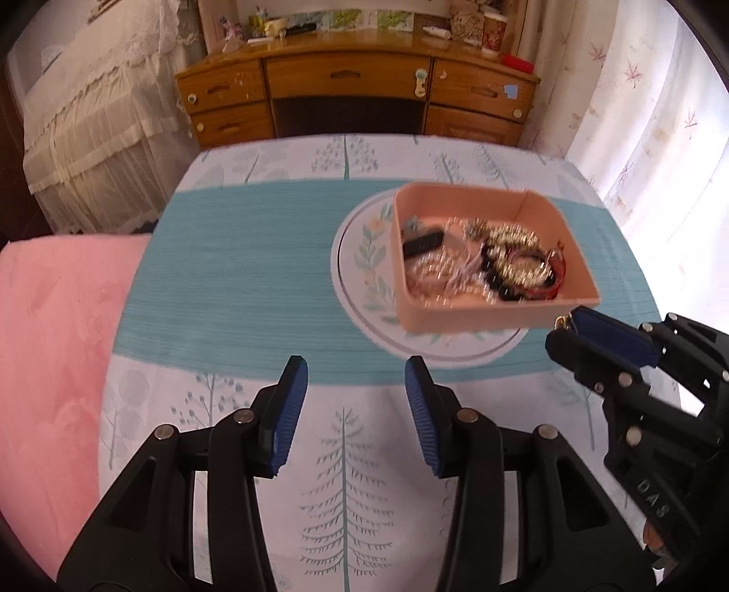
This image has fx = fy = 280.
Which is the more faraway one, the wooden dresser @ (356,100) or the white floral plate @ (360,260)? the wooden dresser
What's the depth to the pink open box @ (474,314)? 18.4 centimeters
Estimate the distance from the camera to the surface at (261,168). 33.3 centimeters
Along the viewing direction, how far away is the surface at (577,414)? 16.7 centimeters
